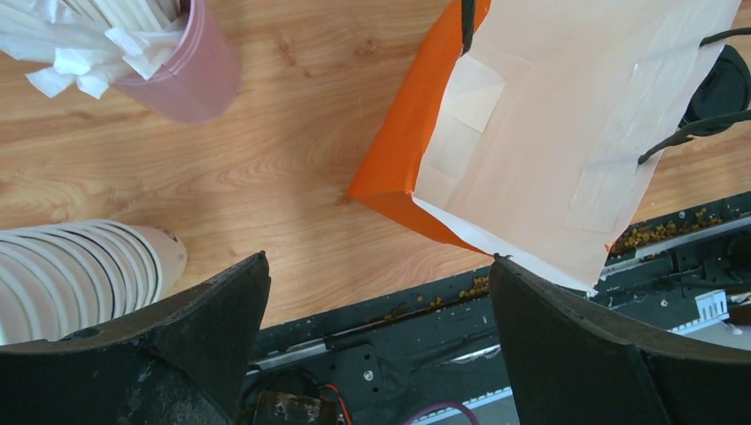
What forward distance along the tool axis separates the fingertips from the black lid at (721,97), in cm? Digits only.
24.1
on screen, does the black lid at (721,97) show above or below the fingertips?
above
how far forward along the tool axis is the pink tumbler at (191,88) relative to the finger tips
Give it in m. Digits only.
0.189
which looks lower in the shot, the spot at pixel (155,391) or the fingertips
the spot at pixel (155,391)
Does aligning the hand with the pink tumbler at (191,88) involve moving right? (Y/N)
N
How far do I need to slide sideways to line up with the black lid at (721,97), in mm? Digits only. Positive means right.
+330
